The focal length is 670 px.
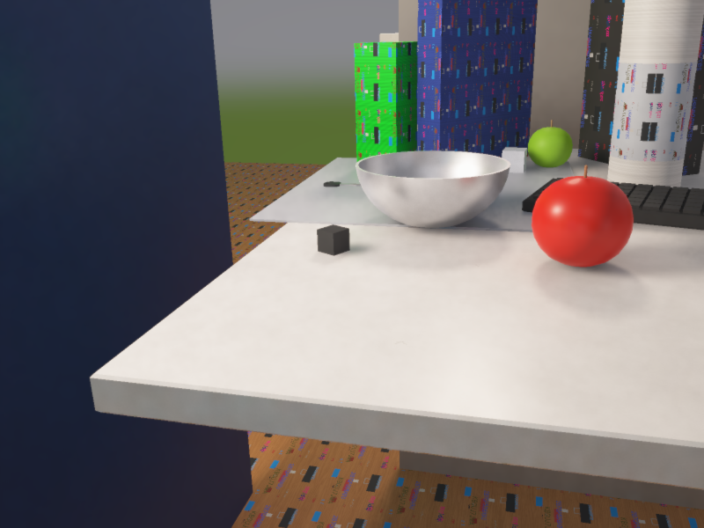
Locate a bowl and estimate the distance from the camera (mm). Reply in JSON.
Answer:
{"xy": [432, 194], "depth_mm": 645}

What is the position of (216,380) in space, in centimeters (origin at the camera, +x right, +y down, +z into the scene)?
(-8.2, 7.0, 40.4)

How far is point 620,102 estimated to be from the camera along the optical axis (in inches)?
32.65

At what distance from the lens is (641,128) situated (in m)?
0.812

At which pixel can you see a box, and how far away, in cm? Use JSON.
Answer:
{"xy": [385, 98], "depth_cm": 96.8}

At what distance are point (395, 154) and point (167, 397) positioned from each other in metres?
0.459

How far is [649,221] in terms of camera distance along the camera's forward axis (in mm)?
689

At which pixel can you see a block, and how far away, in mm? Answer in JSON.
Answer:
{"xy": [516, 158], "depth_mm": 954}

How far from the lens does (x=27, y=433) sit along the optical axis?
0.844m

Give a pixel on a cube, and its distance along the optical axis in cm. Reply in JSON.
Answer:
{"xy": [333, 239], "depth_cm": 62.2}

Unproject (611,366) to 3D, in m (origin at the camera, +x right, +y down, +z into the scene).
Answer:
(0.158, 0.063, 0.409)

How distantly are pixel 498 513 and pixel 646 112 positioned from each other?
3.377ft

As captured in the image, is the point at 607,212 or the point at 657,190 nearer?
the point at 607,212

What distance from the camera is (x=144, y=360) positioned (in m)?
0.432

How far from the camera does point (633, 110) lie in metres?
0.814

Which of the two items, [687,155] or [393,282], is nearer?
[393,282]

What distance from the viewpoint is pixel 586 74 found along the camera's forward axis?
1.037 meters

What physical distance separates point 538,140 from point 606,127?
128 mm

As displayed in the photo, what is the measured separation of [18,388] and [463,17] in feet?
2.489

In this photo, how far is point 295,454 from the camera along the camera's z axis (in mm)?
1745

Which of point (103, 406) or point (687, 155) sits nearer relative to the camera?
point (103, 406)
